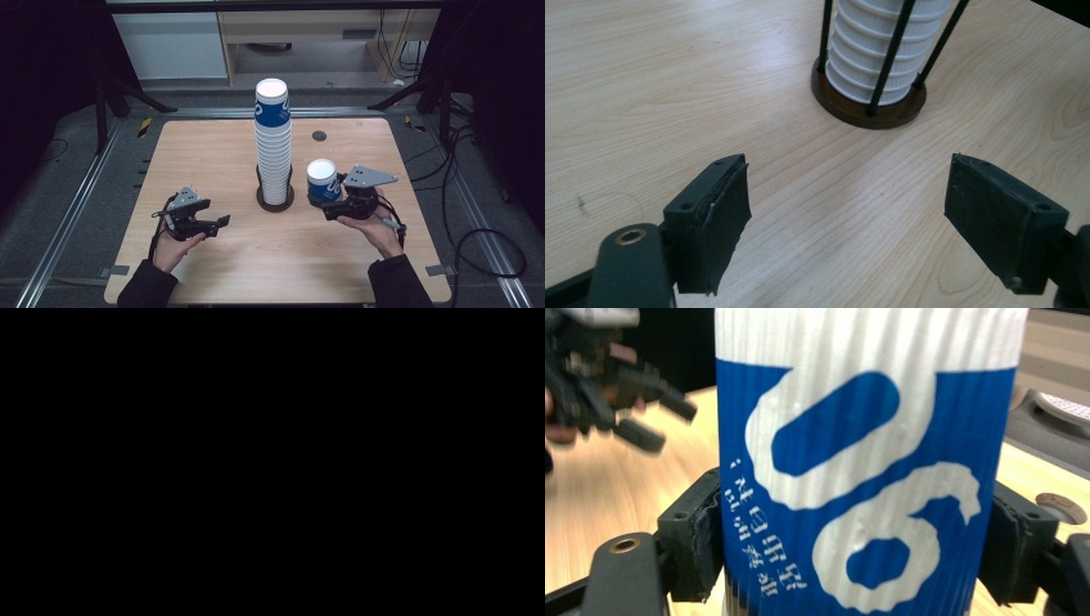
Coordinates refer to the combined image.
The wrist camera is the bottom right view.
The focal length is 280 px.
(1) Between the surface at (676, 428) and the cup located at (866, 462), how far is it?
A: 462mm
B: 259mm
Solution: A
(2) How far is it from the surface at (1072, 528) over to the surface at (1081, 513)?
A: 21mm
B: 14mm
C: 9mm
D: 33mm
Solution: D
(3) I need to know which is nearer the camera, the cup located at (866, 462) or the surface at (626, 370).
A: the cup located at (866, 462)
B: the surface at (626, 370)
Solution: A
